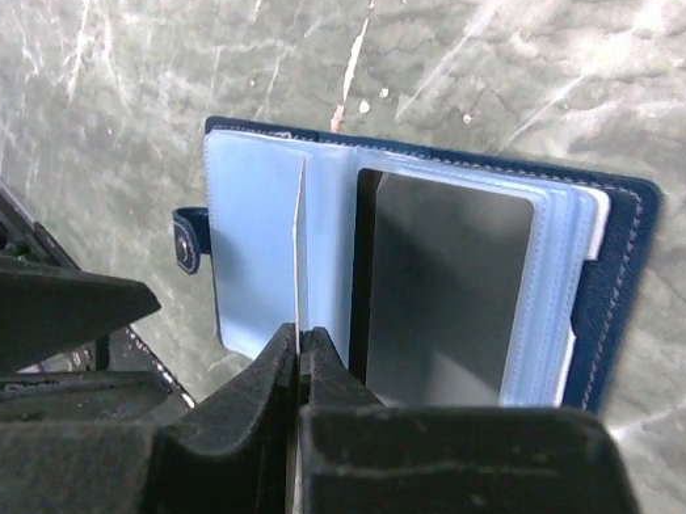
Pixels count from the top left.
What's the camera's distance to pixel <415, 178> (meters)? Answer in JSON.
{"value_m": 0.146}

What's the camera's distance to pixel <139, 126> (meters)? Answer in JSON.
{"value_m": 0.255}

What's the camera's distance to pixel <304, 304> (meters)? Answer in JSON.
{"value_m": 0.184}

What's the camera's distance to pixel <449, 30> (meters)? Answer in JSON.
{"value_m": 0.141}

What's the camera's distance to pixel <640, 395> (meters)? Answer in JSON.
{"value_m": 0.131}

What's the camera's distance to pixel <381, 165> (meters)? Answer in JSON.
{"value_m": 0.153}

